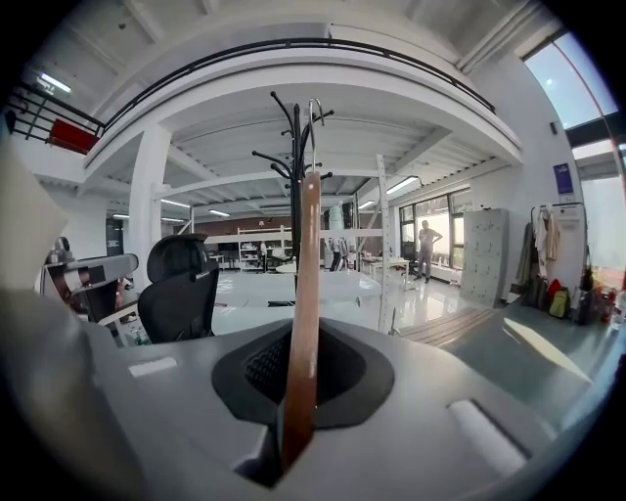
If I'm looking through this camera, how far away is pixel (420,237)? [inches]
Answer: 150.1 inches
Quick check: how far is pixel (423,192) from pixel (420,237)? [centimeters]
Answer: 134.5 centimeters
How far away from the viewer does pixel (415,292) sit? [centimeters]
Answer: 294.9 centimeters
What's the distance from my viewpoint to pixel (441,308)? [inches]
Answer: 79.0 inches
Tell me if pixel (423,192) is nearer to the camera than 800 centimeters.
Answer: yes
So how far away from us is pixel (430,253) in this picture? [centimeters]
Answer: 358.5 centimeters
